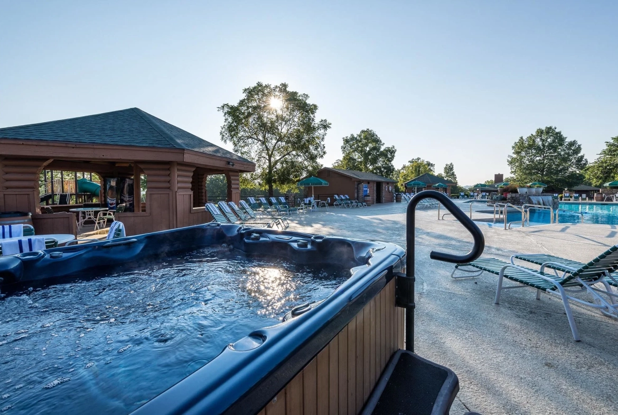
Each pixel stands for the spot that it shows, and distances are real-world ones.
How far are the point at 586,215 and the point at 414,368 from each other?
18062 millimetres

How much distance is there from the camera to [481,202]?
75.9ft

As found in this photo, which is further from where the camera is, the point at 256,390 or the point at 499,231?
the point at 499,231

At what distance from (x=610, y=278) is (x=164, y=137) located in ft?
26.6

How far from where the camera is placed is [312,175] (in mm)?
21031

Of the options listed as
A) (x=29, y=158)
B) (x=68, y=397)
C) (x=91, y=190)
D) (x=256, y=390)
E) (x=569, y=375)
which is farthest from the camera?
(x=91, y=190)

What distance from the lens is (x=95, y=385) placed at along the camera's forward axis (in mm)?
1473

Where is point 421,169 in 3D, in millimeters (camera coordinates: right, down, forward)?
(16948, -5663, 42844)

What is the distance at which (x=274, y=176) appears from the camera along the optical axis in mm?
19391

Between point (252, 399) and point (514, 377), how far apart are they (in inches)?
70.4

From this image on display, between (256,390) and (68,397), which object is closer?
(256,390)

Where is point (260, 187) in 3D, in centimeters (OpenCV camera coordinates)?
(-345, -142, 2006)

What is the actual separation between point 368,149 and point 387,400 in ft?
127

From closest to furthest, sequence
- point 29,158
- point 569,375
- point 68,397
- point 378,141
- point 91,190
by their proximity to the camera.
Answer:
point 68,397, point 569,375, point 29,158, point 91,190, point 378,141

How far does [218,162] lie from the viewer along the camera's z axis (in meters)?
8.19

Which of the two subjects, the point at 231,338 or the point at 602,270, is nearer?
the point at 231,338

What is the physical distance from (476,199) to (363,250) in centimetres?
3120

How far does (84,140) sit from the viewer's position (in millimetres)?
6059

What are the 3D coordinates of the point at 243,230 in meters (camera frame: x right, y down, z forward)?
(-1.01, 0.36, 4.41)

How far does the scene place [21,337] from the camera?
1953mm

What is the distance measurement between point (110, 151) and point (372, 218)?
8.25m

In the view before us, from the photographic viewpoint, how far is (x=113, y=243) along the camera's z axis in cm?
346

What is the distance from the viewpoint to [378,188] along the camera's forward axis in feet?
79.4
